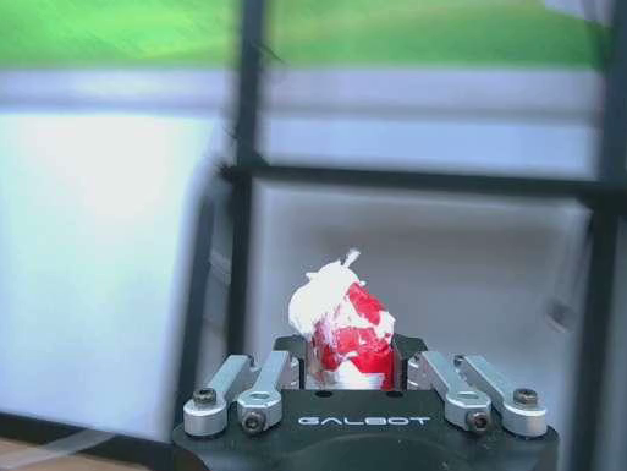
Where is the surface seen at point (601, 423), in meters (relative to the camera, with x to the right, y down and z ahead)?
(0.394, 0.258, 0.637)

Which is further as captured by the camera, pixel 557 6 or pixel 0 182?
pixel 0 182

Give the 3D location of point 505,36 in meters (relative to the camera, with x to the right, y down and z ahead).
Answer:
(0.303, -0.315, 0.746)

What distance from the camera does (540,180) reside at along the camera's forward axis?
1.574 feet

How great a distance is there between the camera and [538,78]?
738mm

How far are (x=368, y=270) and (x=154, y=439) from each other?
54.0cm

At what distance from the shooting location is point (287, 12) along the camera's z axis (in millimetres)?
824

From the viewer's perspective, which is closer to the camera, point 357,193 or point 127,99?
point 357,193

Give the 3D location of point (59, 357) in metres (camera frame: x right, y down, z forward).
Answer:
(-0.515, 0.248, 0.972)

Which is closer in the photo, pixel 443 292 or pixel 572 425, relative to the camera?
pixel 572 425

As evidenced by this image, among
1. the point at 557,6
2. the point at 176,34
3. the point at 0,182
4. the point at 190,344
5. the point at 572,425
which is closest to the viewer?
the point at 190,344

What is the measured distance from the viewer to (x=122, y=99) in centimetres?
90.6

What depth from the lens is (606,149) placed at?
24.52 inches

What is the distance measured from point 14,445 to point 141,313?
40.3 cm

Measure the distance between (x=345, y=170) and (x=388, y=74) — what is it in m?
0.352

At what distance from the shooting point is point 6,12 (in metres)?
0.953

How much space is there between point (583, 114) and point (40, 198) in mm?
996

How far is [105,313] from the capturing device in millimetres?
941

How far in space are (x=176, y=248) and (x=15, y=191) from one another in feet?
1.223

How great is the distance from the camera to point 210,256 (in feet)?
1.945

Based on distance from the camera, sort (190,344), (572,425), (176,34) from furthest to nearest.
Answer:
(176,34)
(572,425)
(190,344)

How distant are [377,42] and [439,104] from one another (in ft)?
0.485

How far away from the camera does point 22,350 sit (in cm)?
99.2
